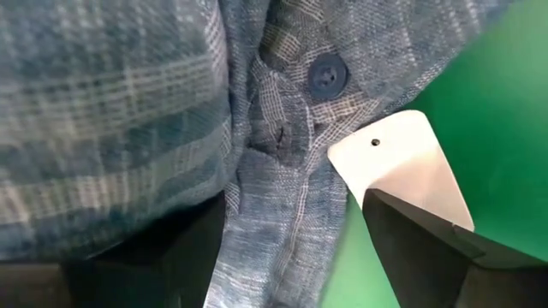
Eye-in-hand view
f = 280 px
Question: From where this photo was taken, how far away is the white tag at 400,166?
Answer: 9.6cm.

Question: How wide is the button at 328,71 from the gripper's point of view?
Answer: 1.3cm.

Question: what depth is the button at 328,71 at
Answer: 8.9cm.

